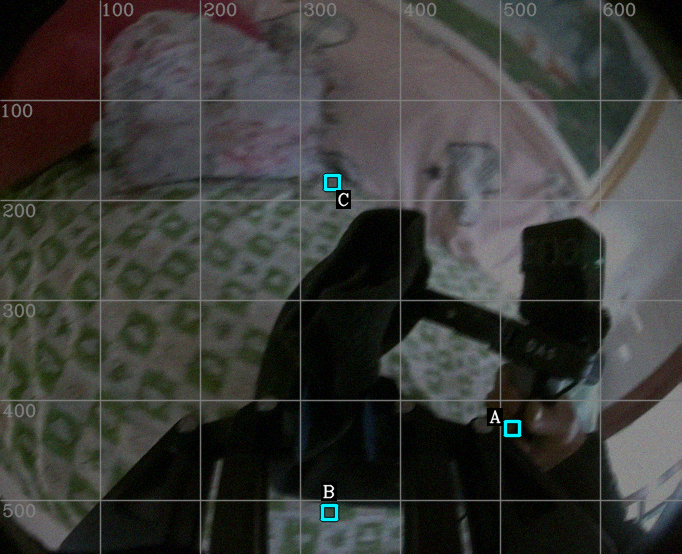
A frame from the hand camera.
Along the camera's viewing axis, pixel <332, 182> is 51.0cm out.
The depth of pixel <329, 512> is 18.8cm.
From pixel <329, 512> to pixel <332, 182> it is 54.3cm.
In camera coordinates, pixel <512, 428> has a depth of 14.7cm.
